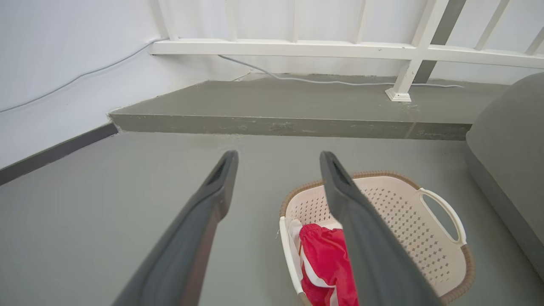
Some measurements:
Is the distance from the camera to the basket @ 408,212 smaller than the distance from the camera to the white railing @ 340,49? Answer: yes
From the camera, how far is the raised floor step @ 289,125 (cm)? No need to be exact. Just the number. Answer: 69
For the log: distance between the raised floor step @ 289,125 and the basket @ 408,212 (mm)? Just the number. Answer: 407
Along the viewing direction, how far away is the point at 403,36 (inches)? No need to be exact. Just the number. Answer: 33
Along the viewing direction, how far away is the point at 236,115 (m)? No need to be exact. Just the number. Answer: 0.69
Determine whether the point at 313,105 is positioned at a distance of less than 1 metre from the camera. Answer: yes
